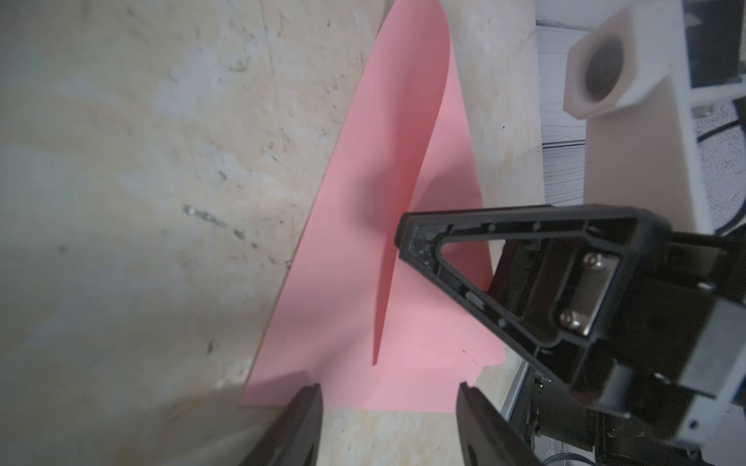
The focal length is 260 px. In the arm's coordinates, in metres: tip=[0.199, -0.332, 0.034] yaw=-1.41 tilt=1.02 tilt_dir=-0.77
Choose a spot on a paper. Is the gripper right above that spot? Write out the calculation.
Paper: pixel (364, 202)
Where the gripper would land: (338, 377)
Gap right in the image ≈ 0.008 m
Gap up in the image ≈ 0.070 m
Image right, in the arm's axes = (cos(yaw), sin(yaw)) = (cos(-1.41), sin(-1.41)) = (0.160, -0.987)
Image up, in the arm's axes = (-sin(yaw), cos(yaw)) = (0.987, 0.160)
Move = gap right * image right + gap up * image up = 0.008 * (0.160, -0.987) + 0.070 * (0.987, 0.160) = (0.070, 0.003) m
New position = tip + move = (0.199, -0.332) + (0.070, 0.003) = (0.269, -0.329) m
Length of the move = sqrt(0.070^2 + 0.003^2) = 0.070 m
Lined up (within 0.02 m)? 0.070 >= 0.02, so no
